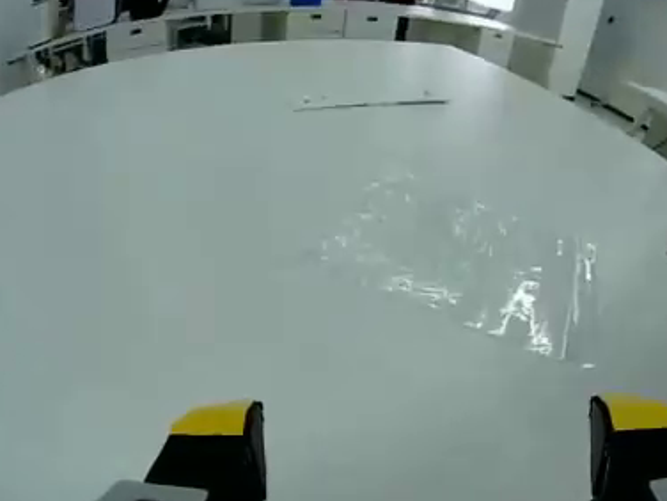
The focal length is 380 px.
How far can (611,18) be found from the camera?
10.435 feet

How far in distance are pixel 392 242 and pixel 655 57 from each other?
506.6cm

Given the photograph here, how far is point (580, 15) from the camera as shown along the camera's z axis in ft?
9.964

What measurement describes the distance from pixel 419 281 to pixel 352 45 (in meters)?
0.952

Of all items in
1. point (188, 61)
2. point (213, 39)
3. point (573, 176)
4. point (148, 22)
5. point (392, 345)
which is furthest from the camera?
point (213, 39)

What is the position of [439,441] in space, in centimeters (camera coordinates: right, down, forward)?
(5.4, 11.0, 18.8)

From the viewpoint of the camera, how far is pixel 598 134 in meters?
0.631

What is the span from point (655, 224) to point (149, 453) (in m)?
0.594

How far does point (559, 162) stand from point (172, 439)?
58.2 centimetres

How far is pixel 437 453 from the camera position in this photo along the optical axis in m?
0.183

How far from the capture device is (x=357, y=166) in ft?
1.382

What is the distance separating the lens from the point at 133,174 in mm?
389

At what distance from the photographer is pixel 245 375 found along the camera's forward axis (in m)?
0.220

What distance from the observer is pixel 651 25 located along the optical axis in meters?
2.706

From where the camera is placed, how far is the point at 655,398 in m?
0.187

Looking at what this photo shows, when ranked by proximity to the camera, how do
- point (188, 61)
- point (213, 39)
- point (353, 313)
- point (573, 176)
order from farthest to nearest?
1. point (213, 39)
2. point (188, 61)
3. point (573, 176)
4. point (353, 313)

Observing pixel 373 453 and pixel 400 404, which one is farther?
pixel 400 404

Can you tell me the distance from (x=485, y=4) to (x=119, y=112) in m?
5.691

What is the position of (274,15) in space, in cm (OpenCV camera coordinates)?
(-54.3, -172.0, 240.7)

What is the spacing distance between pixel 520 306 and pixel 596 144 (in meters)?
0.533

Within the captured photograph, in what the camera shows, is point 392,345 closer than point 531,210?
Yes

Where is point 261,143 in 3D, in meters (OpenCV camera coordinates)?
(-0.095, -0.132, 0.457)

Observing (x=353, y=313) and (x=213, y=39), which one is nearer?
(x=353, y=313)
